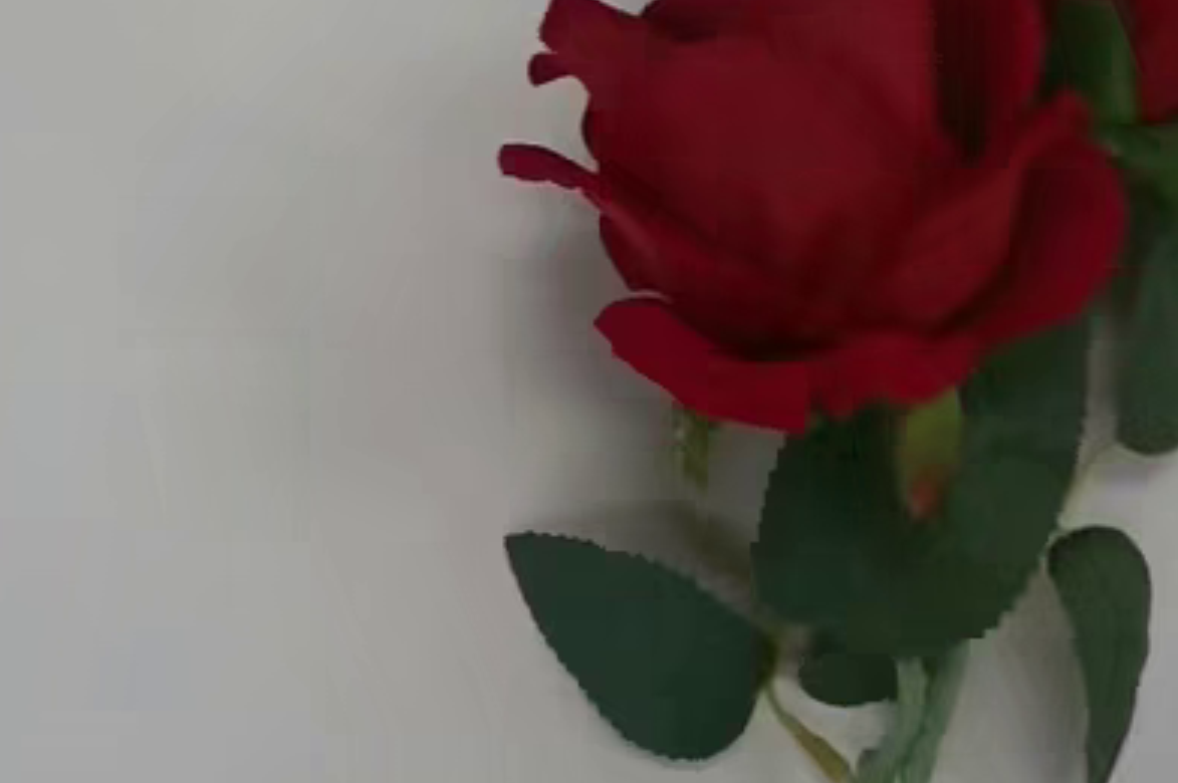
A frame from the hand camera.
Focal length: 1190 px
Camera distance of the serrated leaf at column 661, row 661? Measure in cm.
Looks like 21.4 centimeters.
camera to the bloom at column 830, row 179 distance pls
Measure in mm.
The camera is 151 millimeters from the bloom at column 830, row 179.
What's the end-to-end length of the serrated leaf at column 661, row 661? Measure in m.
around 0.053 meters
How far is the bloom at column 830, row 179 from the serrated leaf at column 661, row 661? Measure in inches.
That's roughly 4.0 inches.
